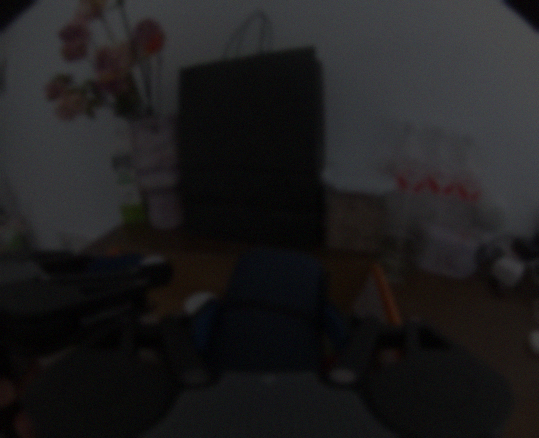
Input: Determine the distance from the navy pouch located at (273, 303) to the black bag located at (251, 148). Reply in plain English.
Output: approx 31 cm
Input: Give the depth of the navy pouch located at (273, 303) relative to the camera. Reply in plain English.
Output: Roughly 12 cm from the viewpoint.
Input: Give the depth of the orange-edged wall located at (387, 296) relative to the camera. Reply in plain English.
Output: Somewhere near 20 cm.
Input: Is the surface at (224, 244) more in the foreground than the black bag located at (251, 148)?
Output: No.
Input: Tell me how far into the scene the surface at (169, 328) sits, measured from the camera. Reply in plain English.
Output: 8 cm.
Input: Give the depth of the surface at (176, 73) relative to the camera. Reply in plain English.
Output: Around 43 cm.
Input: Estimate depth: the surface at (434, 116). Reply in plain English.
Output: Roughly 34 cm from the viewpoint.
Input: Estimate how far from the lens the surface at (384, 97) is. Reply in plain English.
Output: 36 cm or so.
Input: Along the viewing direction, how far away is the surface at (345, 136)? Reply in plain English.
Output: Close to 42 cm.
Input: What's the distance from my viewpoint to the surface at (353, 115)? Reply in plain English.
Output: Its depth is about 40 cm.
